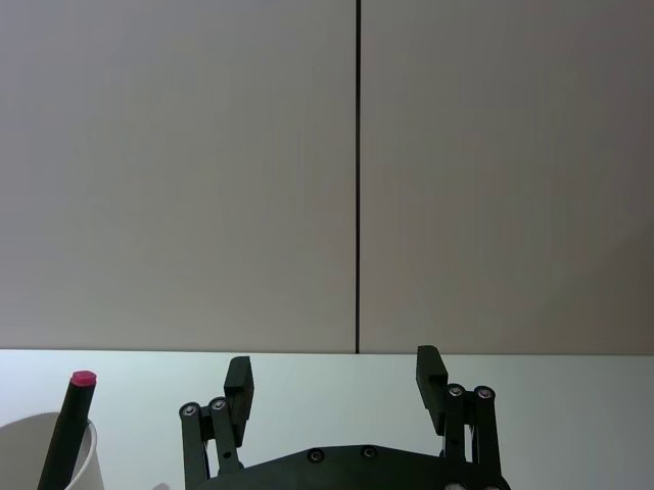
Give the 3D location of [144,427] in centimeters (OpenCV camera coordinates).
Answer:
(-18.2, 18.4, 40.3)

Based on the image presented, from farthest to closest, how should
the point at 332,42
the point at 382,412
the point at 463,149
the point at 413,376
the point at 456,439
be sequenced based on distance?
1. the point at 413,376
2. the point at 382,412
3. the point at 463,149
4. the point at 332,42
5. the point at 456,439

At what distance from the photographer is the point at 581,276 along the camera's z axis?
43.1 cm

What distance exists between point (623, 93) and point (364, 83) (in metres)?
0.227

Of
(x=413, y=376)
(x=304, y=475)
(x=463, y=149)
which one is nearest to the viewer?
(x=304, y=475)

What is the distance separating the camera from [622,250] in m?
0.415

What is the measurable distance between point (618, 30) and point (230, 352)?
506mm

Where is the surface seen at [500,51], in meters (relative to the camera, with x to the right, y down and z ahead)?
(0.150, -0.166, 0.342)

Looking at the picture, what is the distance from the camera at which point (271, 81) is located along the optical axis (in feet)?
1.194

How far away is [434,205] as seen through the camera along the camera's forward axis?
406 mm

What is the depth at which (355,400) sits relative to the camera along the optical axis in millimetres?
427

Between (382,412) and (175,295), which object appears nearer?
(382,412)

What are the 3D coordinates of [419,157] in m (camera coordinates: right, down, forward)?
(0.091, -0.084, 0.386)

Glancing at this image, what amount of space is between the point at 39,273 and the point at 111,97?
0.235 metres

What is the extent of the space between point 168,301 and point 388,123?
320 mm

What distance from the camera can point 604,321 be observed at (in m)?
0.454

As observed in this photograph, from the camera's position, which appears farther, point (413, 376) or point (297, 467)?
point (413, 376)

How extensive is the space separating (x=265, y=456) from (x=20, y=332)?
1.204 feet

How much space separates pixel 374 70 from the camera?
355 millimetres

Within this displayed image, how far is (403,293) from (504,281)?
0.362 feet

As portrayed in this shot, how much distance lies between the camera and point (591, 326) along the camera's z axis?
18.03 inches

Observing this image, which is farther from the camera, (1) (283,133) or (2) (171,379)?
(2) (171,379)

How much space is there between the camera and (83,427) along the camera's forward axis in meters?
0.258
